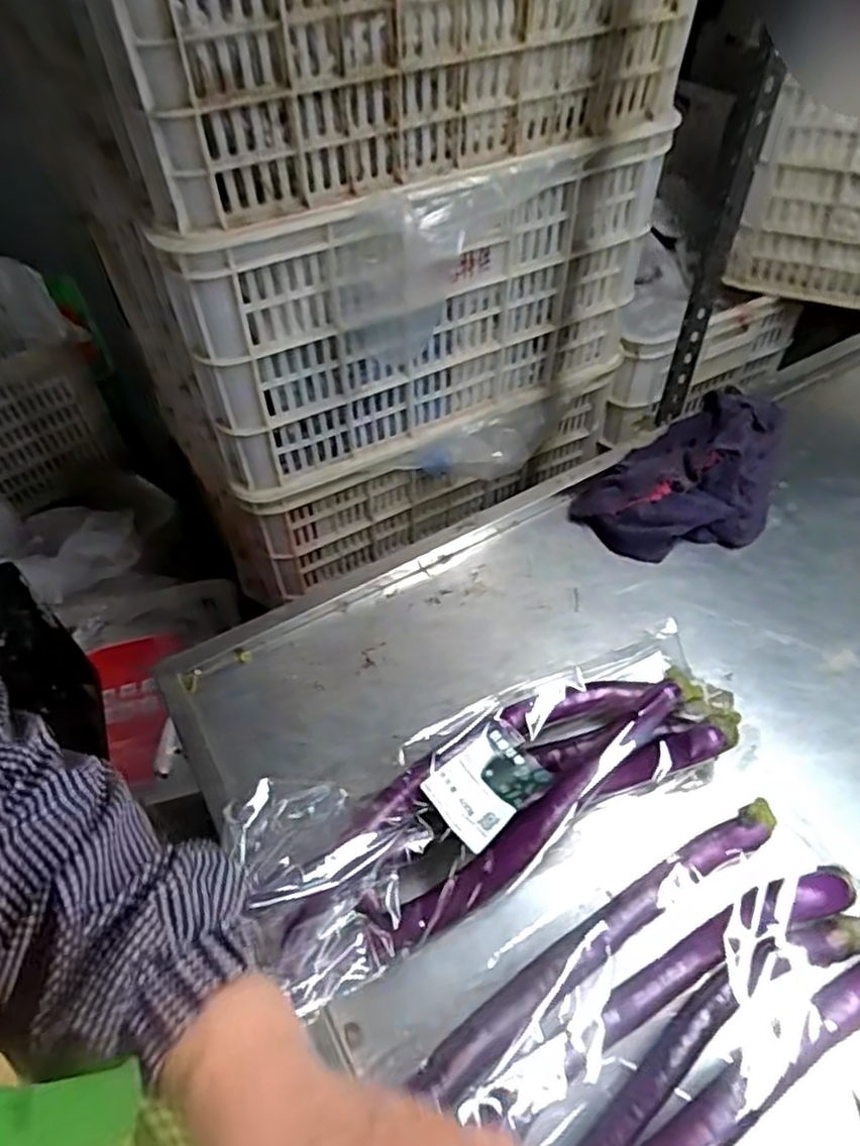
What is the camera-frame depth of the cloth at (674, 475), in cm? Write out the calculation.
Edge pixels: (600, 541), (781, 408)
Real size across the line of sight: about 23.6 cm
Apparent size = sqrt((781 - 600)^2 + (541 - 408)^2) = 225 px
Focal length: about 710 px
Distance = focal length * real size / apparent size = 710 * 23.6 / 225 = 74.5 cm
